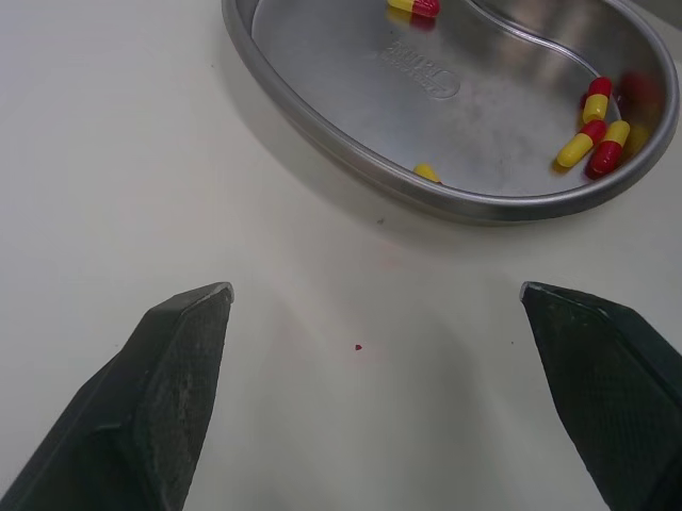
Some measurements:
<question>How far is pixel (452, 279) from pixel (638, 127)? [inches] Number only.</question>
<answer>3.5</answer>
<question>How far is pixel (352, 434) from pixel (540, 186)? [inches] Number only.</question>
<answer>4.1</answer>
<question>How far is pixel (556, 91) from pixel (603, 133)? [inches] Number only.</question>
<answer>1.0</answer>
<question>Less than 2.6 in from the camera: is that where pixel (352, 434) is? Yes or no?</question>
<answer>No.</answer>
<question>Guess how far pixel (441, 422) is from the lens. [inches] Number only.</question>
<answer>4.6</answer>
